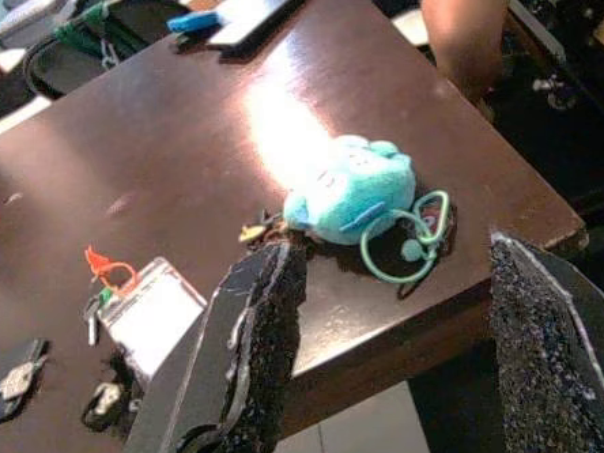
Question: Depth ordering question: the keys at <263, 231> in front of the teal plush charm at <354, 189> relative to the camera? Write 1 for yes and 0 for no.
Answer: 0

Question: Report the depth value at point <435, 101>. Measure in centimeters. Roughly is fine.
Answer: 39 cm

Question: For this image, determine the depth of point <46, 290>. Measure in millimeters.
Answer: 470 mm

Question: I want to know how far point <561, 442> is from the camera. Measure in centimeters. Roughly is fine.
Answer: 8 cm

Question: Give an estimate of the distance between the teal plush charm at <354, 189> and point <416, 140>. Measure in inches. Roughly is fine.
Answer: 3 in

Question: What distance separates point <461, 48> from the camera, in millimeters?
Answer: 907 mm

